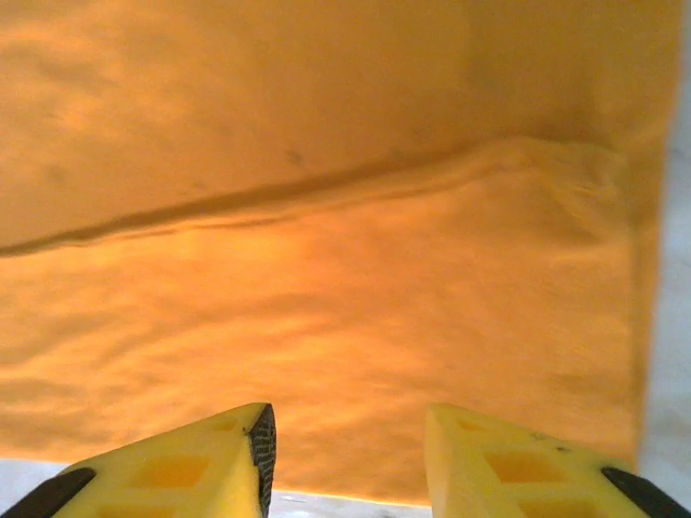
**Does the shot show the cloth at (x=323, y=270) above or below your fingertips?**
above

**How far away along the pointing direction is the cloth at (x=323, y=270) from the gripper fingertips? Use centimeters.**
approx. 6.6 cm

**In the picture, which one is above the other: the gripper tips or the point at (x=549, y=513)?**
the gripper tips

